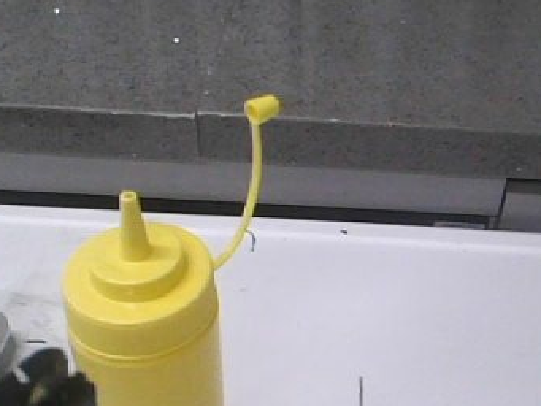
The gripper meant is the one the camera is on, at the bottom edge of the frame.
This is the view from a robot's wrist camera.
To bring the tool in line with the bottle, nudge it left.
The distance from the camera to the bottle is 296 millimeters.
